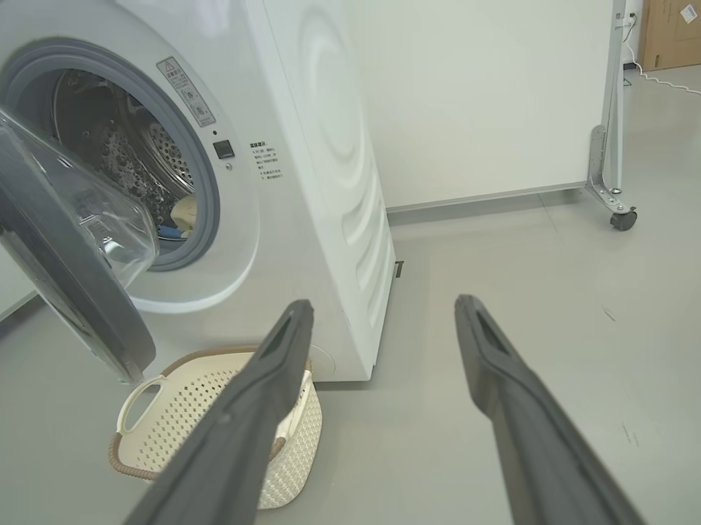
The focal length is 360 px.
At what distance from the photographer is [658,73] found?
213.3cm

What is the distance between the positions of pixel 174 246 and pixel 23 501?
0.533 m

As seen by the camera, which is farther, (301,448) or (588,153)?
(588,153)

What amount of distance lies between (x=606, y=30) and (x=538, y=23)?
0.170 meters

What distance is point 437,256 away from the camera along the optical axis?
972 mm

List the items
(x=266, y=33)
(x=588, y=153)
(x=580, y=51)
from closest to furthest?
(x=266, y=33)
(x=580, y=51)
(x=588, y=153)

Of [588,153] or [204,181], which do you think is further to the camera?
[588,153]

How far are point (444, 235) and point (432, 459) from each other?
0.679m

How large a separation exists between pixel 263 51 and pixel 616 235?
925mm

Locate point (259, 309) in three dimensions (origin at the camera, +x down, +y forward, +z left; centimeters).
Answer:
(7.5, 58.6, 14.3)

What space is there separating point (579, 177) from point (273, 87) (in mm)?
972

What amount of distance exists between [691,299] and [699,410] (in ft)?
0.893

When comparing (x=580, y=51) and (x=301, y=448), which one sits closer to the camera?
(x=301, y=448)

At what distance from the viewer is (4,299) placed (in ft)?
3.988

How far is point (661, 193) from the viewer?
96.3 cm

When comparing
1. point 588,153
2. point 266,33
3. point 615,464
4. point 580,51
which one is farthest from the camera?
point 588,153

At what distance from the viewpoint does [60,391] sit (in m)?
0.885

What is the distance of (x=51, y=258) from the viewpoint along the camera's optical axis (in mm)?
260

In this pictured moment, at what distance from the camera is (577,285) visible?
2.453ft

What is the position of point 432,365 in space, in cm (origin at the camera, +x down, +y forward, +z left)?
(19.4, 66.4, -15.4)

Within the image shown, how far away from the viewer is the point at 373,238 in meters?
0.737

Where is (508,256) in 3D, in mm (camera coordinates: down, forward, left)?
(-16, 896, -408)

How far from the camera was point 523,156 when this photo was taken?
0.984 metres
